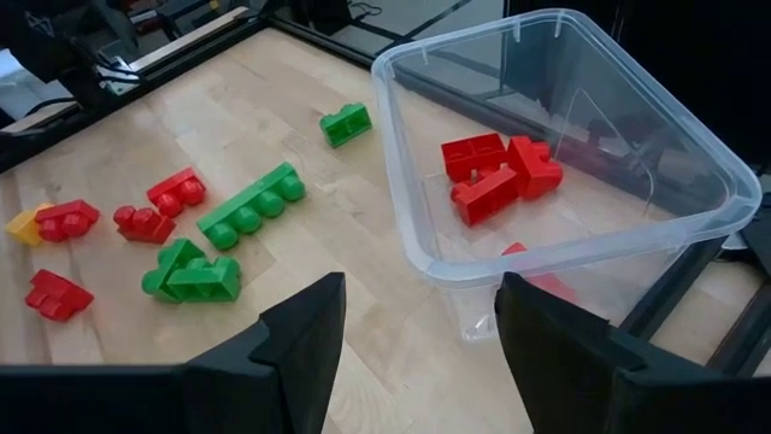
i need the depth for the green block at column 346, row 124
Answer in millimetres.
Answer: 513 mm
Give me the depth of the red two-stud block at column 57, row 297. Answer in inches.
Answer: 16.4 in
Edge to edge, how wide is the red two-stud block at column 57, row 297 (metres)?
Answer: 0.059 m
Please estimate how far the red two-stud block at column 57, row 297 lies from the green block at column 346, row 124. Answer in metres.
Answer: 0.381 m
